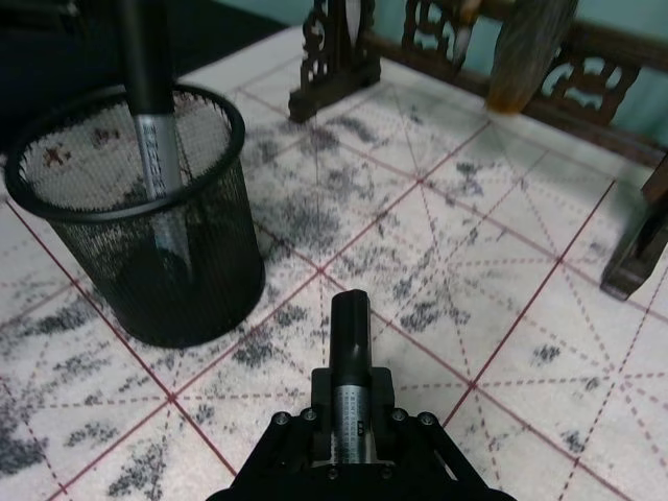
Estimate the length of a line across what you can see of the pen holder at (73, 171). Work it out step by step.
True size ≈ 12.2 cm
Edges: (116, 87), (151, 344)
Apparent size = √((151 − 116)² + (344 − 87)²) = 259 px
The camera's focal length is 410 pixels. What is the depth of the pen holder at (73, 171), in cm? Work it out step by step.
Distance from the camera = focal length × true size ÷ apparent size = 410 × 12.2 ÷ 259 = 19.3 cm
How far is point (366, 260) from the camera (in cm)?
24.2
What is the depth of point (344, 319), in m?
0.171
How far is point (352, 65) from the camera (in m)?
0.336
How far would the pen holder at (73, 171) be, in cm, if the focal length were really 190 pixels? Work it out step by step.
Distance from the camera = focal length × true size ÷ apparent size = 190 × 12.2 ÷ 259 = 8.9 cm
